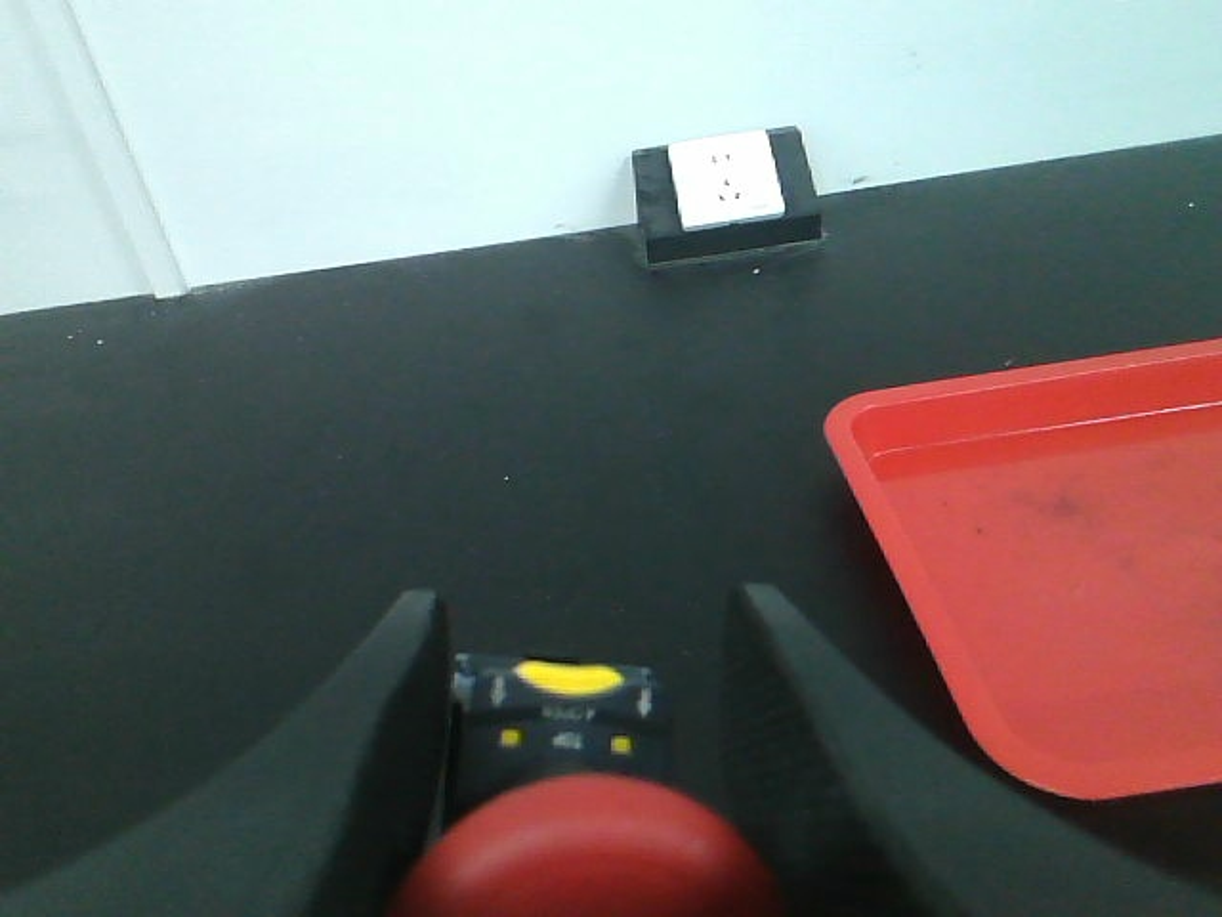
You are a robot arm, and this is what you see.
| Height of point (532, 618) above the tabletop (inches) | 0.0 |
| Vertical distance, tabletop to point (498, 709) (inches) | 10.6 |
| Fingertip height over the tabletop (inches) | 10.3 |
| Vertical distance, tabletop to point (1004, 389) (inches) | 1.3 |
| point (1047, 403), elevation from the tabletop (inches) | 0.8 |
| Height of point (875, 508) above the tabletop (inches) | 1.3 |
